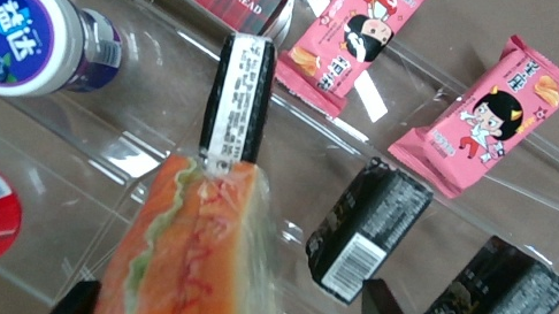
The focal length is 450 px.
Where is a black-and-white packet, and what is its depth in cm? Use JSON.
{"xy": [238, 96], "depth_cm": 22.0}
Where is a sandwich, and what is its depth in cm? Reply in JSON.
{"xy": [184, 282], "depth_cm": 13.8}
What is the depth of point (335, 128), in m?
0.362
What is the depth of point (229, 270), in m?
0.145
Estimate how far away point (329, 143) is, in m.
0.364
